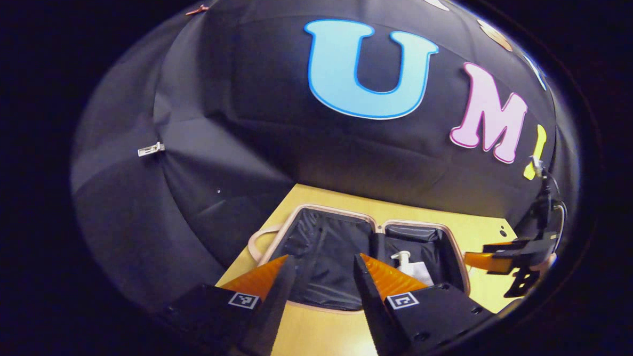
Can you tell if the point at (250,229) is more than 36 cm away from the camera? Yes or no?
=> yes
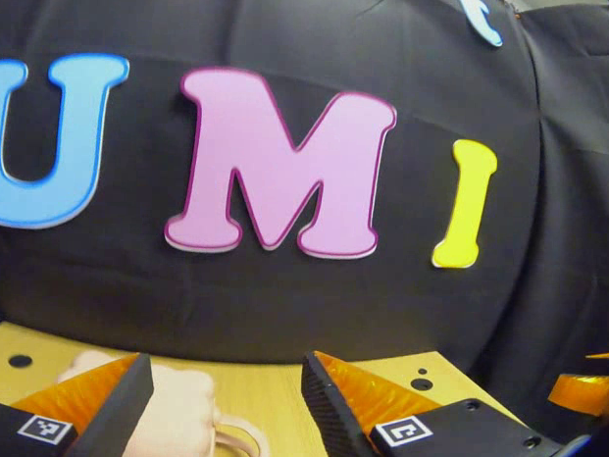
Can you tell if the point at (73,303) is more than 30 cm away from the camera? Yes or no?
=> yes
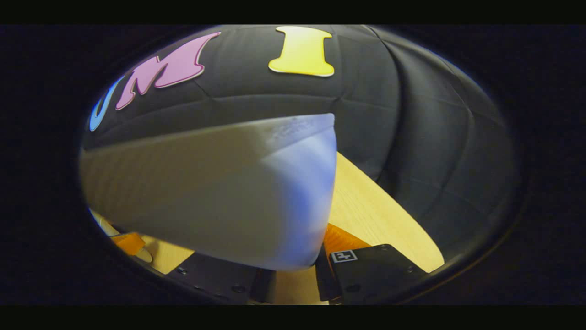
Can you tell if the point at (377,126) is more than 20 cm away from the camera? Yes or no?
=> yes
